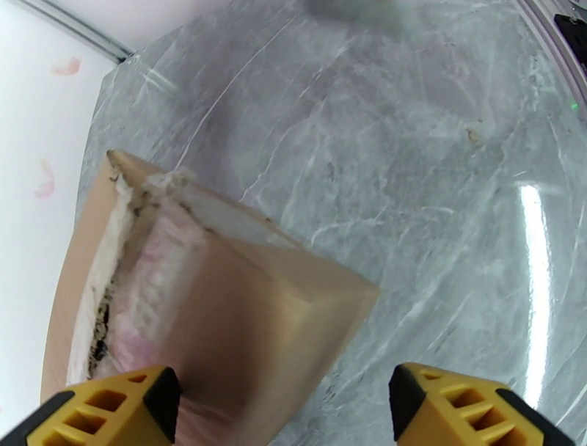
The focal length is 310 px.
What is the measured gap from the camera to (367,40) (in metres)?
0.266

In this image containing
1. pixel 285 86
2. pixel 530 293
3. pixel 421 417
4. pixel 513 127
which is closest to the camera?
pixel 421 417

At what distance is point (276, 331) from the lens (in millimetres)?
82

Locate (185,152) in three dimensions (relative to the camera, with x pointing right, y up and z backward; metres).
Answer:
(-0.117, 0.088, -0.335)

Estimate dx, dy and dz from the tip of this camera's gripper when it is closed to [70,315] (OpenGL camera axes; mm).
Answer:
(-117, 3, -37)

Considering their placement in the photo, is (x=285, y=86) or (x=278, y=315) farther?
(x=285, y=86)

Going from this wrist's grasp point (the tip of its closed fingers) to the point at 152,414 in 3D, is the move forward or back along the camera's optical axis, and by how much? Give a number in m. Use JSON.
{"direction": "back", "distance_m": 0.022}

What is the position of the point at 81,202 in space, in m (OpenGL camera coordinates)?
(-0.344, 0.047, -0.428)

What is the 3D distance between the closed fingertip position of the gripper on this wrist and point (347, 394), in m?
0.167

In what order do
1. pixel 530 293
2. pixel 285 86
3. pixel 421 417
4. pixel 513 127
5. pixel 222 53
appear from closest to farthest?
1. pixel 421 417
2. pixel 530 293
3. pixel 513 127
4. pixel 285 86
5. pixel 222 53

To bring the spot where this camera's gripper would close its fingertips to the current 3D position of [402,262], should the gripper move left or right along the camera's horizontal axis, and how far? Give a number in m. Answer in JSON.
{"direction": "right", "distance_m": 0.087}

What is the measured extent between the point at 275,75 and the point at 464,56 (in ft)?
0.659

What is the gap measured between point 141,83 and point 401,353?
0.503 meters

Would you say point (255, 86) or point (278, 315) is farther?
point (255, 86)

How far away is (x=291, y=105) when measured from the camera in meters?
0.287

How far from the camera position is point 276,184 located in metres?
0.280

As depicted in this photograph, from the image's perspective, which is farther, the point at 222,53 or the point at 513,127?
the point at 222,53

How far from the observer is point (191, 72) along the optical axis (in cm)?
36.1

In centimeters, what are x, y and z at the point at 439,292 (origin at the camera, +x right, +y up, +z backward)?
(11.6, -4.7, -21.0)

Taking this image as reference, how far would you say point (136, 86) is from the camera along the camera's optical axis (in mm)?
417

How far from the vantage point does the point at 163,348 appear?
9.2cm

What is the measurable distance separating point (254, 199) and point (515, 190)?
0.234 metres

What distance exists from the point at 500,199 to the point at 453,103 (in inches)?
3.63

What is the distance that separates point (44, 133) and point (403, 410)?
1.896 ft

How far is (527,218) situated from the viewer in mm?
186

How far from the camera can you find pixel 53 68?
0.369 metres

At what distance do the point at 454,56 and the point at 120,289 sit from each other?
31.9cm
